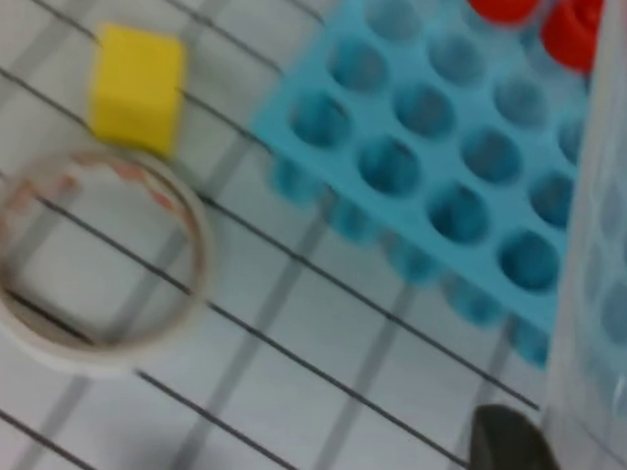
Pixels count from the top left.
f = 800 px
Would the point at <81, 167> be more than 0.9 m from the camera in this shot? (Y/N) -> N
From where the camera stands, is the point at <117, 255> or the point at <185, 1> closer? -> Between the point at <117, 255> and the point at <185, 1>, the one closer to the camera is the point at <117, 255>.
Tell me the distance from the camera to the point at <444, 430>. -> Along the camera's viewing axis, the point at <444, 430> is 0.348 m out.
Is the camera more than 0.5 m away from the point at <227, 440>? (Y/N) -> N
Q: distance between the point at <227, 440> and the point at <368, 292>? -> Measured in 3D, the distance from the point at <227, 440> to the point at <368, 292> is 0.094 m.
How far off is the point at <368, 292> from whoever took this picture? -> The point at <368, 292> lies at roughly 0.368 m from the camera.
